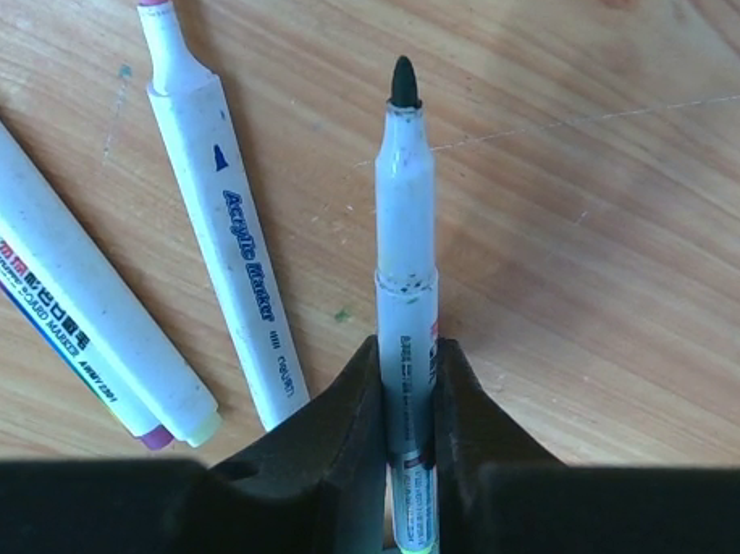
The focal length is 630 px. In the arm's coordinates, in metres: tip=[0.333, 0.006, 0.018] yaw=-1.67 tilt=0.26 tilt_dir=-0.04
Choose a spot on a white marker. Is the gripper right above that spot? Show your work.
White marker: pixel (16, 228)
Where the gripper would land: (414, 354)
Gap right in the picture ≈ -0.077 m
Gap up in the picture ≈ 0.038 m
Picture right, in the arm's axes = (cos(yaw), sin(yaw)) = (cos(-1.67), sin(-1.67)) = (-0.099, -0.995)
Picture up, in the arm's axes = (-sin(yaw), cos(yaw)) = (0.995, -0.099)
Move = gap right * picture right + gap up * picture up = -0.077 * (-0.099, -0.995) + 0.038 * (0.995, -0.099) = (0.045, 0.073) m
Target = tip + move = (0.333, 0.006) + (0.045, 0.073) = (0.378, 0.079) m
Distance to move = sqrt(0.045^2 + 0.073^2) = 0.086 m
Lined up (within 0.02 m)? 0.086 >= 0.02, so no
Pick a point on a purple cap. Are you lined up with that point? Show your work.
Purple cap: pixel (160, 436)
Where the gripper would land: (414, 354)
Gap right in the picture ≈ -0.066 m
Gap up in the picture ≈ -0.027 m
Picture right, in the arm's axes = (cos(yaw), sin(yaw)) = (cos(-1.67), sin(-1.67)) = (-0.099, -0.995)
Picture up, in the arm's axes = (-sin(yaw), cos(yaw)) = (0.995, -0.099)
Move = gap right * picture right + gap up * picture up = -0.066 * (-0.099, -0.995) + (-0.027) * (0.995, -0.099) = (-0.020, 0.068) m
Target = tip + move = (0.333, 0.006) + (-0.020, 0.068) = (0.313, 0.074) m
Distance to move = sqrt((-0.020)^2 + 0.068^2) = 0.071 m
Lined up (within 0.02 m)? 0.071 >= 0.02, so no
